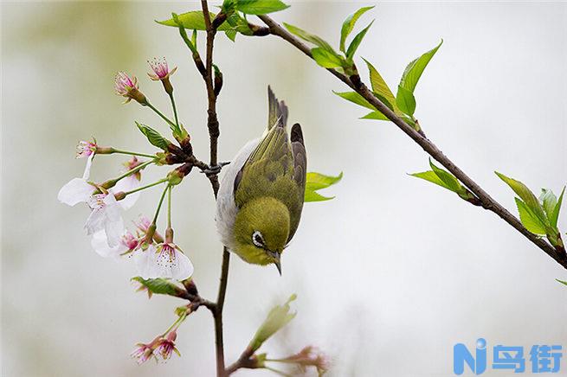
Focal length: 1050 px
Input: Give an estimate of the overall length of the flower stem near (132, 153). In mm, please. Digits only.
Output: 19
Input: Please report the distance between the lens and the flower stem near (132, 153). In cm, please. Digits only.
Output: 43.9
